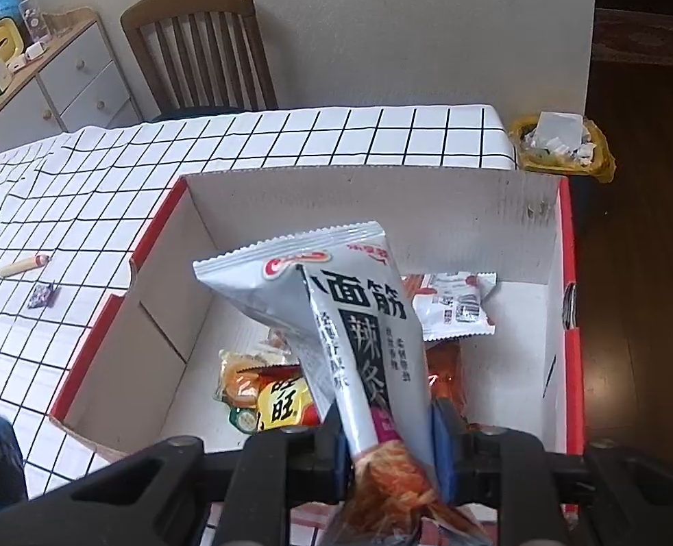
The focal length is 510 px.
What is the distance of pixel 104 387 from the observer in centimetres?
30.2

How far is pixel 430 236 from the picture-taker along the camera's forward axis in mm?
369

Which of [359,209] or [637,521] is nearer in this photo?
[637,521]

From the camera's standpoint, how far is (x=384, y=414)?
4.45 inches

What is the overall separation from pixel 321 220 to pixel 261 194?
0.163 feet

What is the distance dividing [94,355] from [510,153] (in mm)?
418

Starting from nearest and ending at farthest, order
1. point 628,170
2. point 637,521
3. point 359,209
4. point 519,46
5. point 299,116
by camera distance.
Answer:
1. point 637,521
2. point 359,209
3. point 299,116
4. point 519,46
5. point 628,170

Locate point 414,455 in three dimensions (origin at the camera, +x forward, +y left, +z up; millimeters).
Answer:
(111, -17, -42)

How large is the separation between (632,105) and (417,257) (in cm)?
187.4

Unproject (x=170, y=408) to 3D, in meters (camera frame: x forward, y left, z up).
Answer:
(0.371, 0.130, -0.103)

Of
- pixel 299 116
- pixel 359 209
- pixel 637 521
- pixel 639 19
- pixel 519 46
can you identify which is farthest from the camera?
pixel 639 19

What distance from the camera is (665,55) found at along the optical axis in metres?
1.934

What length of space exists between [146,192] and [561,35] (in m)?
1.042

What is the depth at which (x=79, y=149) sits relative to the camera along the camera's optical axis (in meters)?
0.693

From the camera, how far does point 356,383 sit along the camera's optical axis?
0.377 feet

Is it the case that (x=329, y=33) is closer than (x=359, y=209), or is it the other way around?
(x=359, y=209)

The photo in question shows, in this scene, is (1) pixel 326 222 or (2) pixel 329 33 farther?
(2) pixel 329 33

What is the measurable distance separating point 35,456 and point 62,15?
132.5 centimetres

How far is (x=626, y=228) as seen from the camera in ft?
4.370

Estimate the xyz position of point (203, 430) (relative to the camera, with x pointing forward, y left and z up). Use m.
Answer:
(0.354, 0.099, -0.114)

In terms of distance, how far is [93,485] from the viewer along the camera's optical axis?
0.241ft

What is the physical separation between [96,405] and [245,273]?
0.213 metres

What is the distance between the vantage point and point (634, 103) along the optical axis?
1.739 m
